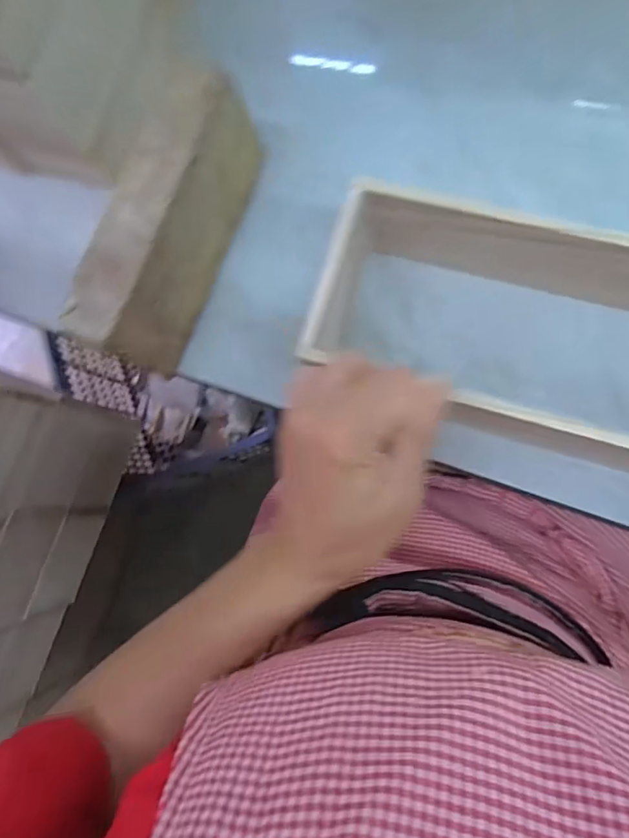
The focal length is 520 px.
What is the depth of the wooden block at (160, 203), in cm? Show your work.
Edges: (227, 77), (107, 350)
True size ≈ 22.5 cm
Apparent size = sqrt((227 - 107)^2 + (350 - 77)^2) = 298 px
Distance from the camera = focal length * true size / apparent size = 520 * 22.5 / 298 = 39.3 cm
